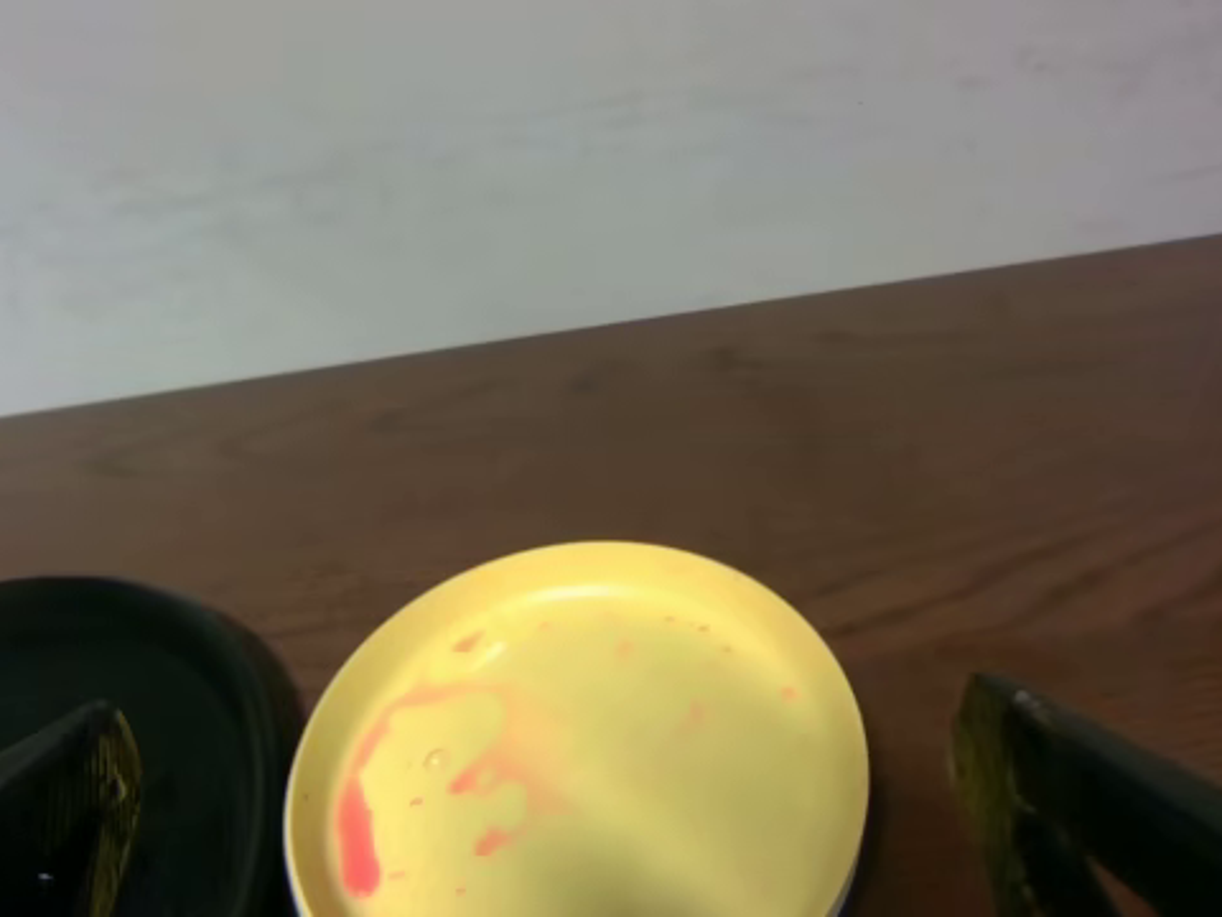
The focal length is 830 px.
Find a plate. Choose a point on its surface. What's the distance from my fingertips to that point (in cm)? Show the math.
Where the fingertips would meet: pixel (517, 758), depth ~ 9.5 cm
Plate: pixel (581, 752), depth ~ 28.6 cm
Ahead = object depth - fingertip depth = 28.6 - 9.5 = 19.1 cm
Right of the fingertips ~ 2.2 cm
Down from the fingertips ~ 6.8 cm
Straight-line distance = sqrt(ahead**2 + right**2 + down**2) = sqrt(19.1**2 + 2.2**2 + 6.8**2) = 20.4 cm
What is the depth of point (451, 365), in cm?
59.9
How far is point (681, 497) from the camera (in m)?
0.419
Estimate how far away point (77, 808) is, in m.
0.085
